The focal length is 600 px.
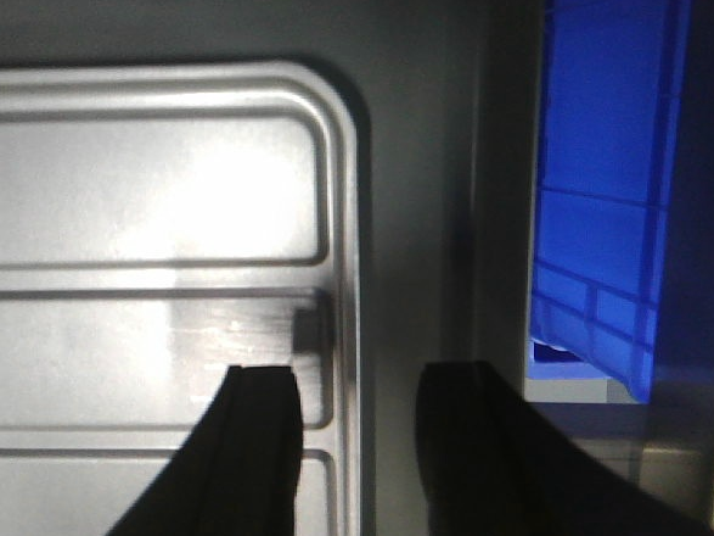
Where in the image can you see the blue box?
(606, 185)

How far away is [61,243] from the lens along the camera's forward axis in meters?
0.15

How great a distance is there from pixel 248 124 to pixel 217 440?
0.248ft

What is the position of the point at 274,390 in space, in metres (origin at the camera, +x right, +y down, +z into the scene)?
(-0.014, 0.020, 0.101)

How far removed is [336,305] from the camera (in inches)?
5.78

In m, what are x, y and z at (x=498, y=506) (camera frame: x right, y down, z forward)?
(0.017, 0.029, 0.075)

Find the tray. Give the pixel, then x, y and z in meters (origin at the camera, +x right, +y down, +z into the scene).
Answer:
(144, 211), at (-0.051, -0.014, 0.143)

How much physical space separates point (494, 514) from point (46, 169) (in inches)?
4.91

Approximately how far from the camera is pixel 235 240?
14.4 centimetres

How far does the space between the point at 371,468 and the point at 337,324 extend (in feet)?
0.14

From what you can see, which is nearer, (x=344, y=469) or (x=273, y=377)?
(x=273, y=377)

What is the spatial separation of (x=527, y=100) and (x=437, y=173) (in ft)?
0.10

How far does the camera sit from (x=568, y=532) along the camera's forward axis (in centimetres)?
6.8

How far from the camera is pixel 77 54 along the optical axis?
0.449 ft

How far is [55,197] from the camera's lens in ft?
0.47

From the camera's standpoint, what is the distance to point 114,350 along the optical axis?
15.3 centimetres

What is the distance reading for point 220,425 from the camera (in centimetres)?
9.3

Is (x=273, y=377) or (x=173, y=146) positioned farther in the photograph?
(x=173, y=146)

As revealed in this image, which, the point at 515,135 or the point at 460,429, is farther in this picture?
the point at 515,135
